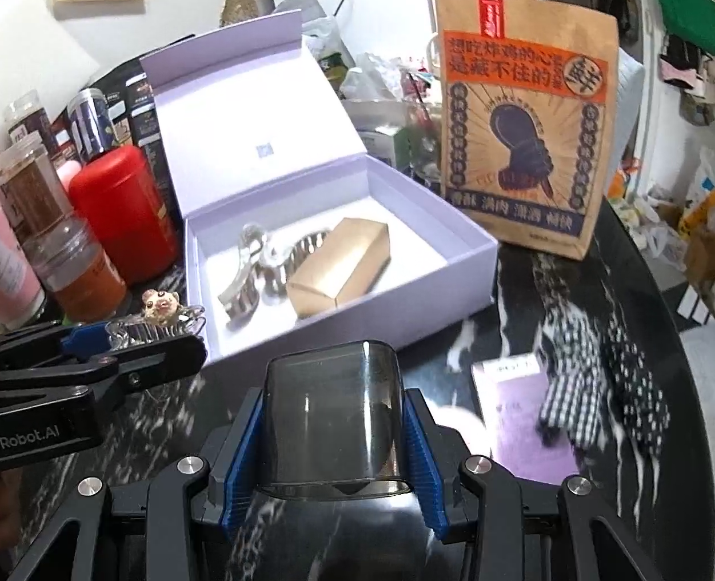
Query: Could you check if pixel (258, 203) is closer to the camera than 30 inches? (Y/N)
Result: Y
Query: What's the depth to pixel (503, 394)?
Result: 7.7 inches
Query: Give me the depth of pixel (215, 111).
Result: 14.5 inches
Query: Compared with pixel (340, 551), is pixel (261, 473) closer to the camera? (Y/N)
Result: Y
Query: How far from the camera would you say pixel (105, 335) is?
Result: 6.1 inches
Query: Depth to pixel (162, 72), please.
Result: 13.8 inches
